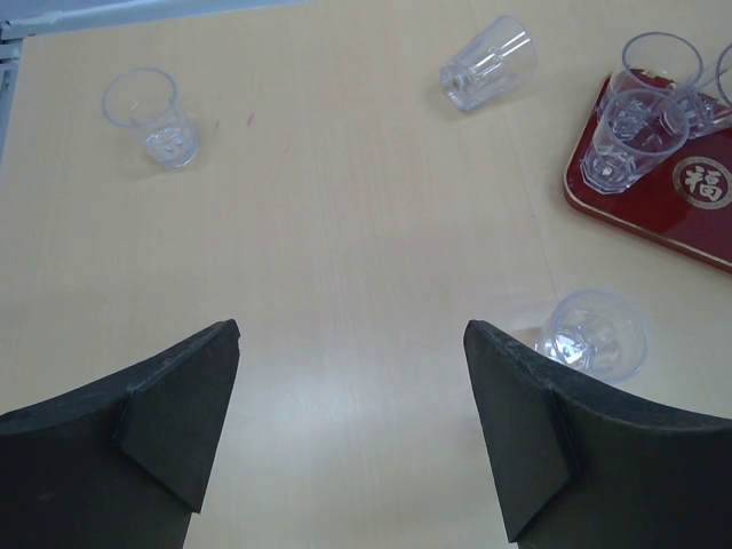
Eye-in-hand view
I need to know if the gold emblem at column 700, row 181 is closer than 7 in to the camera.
no
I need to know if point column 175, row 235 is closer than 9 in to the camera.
no
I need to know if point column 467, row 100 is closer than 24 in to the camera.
yes
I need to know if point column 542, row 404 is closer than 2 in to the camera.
no
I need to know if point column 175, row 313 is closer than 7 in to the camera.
no
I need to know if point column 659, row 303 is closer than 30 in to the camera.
yes
